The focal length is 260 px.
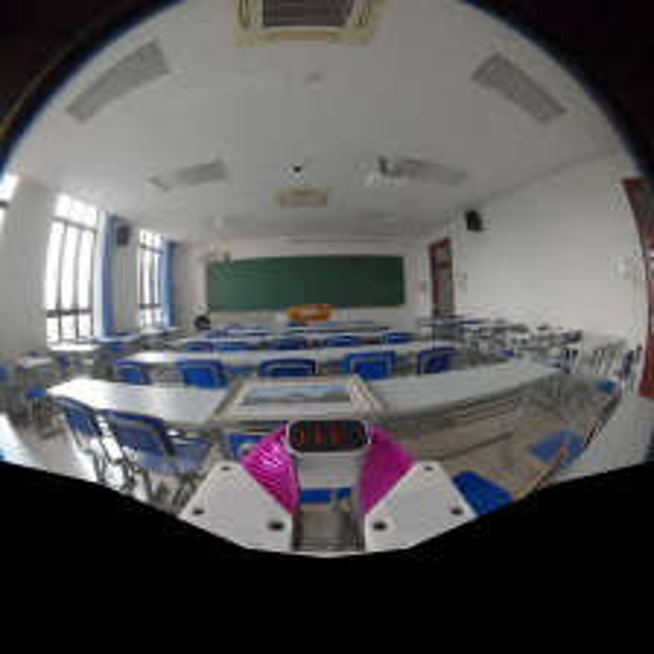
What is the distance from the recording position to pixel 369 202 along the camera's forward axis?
444.8 centimetres

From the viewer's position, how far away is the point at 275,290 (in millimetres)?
6618

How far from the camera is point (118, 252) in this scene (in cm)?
353.3

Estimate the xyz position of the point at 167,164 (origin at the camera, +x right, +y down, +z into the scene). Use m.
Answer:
(-2.036, -2.055, 2.254)

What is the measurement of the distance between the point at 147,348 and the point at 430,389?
4894 millimetres

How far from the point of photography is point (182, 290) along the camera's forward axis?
624.7 centimetres

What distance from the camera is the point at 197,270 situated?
6.293 metres

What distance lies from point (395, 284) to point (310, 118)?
5.615m

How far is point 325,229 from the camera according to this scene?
6.219 m

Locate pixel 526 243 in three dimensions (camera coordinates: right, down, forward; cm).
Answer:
(323.5, -133.3, 300.5)

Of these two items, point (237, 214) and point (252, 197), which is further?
point (237, 214)

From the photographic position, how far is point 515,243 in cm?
329.8

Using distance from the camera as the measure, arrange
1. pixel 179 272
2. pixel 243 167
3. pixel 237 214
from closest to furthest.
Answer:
pixel 243 167, pixel 237 214, pixel 179 272

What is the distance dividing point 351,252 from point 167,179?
518.1 centimetres

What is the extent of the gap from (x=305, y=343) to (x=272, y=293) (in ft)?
14.168

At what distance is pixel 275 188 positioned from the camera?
3652mm

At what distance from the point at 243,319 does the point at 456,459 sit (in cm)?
600.1

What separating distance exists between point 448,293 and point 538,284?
3073 millimetres

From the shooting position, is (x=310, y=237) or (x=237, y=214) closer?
(x=237, y=214)

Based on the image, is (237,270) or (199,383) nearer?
(199,383)

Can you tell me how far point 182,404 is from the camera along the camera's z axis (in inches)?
37.04

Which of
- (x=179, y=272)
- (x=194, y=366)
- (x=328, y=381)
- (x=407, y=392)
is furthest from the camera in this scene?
(x=179, y=272)

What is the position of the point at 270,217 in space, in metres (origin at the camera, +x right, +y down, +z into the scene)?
(-1.233, -2.333, 5.063)
